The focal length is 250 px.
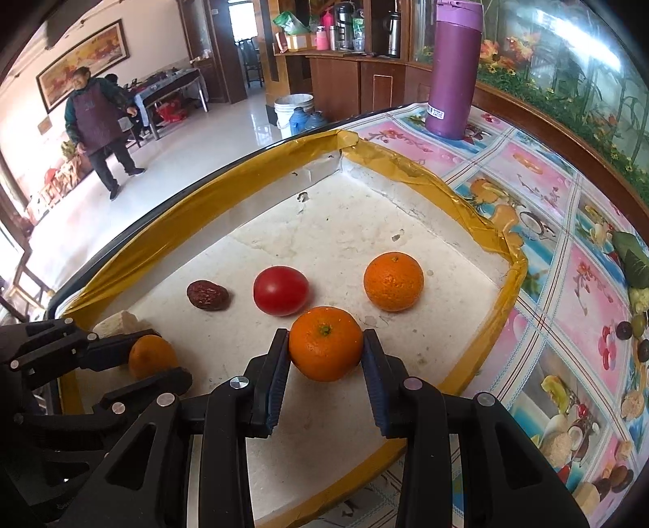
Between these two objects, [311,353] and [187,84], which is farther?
[187,84]

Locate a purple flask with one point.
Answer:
(452, 69)

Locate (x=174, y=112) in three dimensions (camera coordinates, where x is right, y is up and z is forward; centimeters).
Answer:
(-225.6, 241.1, 272.9)

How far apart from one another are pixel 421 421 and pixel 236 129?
8.940 ft

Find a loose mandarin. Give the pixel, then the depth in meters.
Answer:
(394, 281), 0.131 meters

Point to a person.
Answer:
(99,126)

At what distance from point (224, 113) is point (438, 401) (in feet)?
11.313

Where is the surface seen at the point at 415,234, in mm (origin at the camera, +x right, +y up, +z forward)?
(70, 28, 178)

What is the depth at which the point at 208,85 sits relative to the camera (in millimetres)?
2704

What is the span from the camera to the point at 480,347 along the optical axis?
0.098 metres

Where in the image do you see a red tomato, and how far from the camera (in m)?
[281, 291], 0.136 m

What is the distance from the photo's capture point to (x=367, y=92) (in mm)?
1081

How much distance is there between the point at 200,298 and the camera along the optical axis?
0.489 feet

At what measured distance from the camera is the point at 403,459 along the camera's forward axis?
0.099 meters

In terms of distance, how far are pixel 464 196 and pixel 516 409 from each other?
19.4cm

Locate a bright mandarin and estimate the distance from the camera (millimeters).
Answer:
(325, 343), 101 millimeters

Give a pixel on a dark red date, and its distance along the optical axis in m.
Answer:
[208, 295], 0.149 m

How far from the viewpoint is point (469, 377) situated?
0.281ft

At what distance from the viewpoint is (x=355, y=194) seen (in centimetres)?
20.5

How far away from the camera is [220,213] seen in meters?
0.176

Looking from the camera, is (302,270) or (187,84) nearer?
(302,270)

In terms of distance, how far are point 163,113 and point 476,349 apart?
14.195 ft

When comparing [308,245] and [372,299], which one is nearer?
[372,299]
